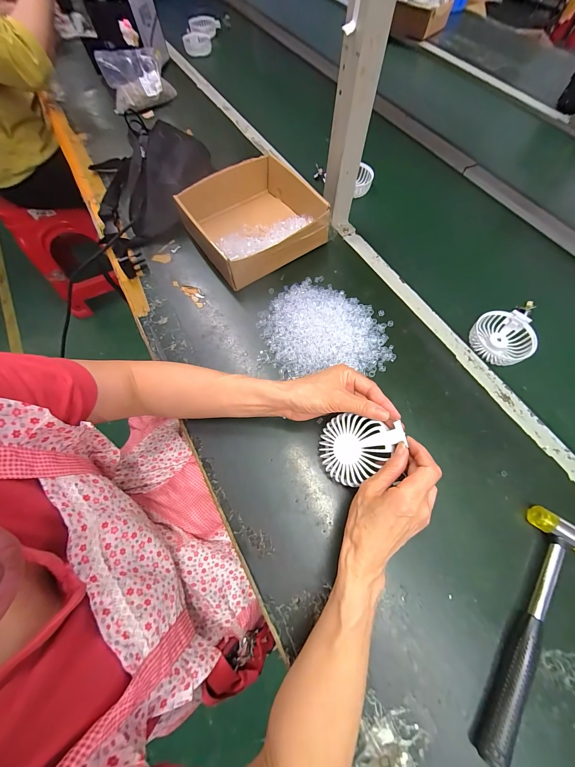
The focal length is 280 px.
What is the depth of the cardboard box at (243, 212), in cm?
51.2
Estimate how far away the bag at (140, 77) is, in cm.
71.8
